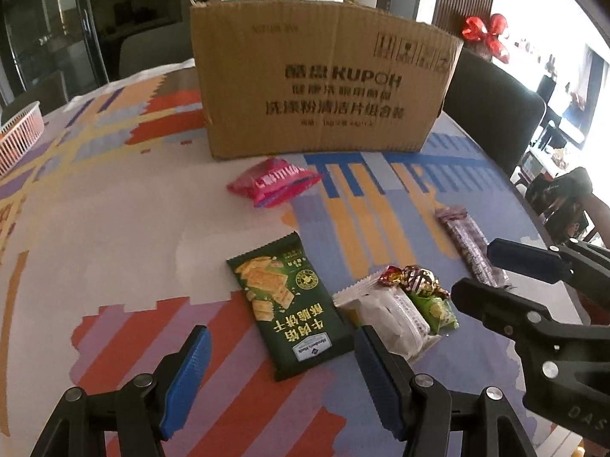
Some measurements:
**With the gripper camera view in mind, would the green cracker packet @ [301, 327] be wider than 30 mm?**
yes

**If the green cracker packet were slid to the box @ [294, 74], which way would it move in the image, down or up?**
up

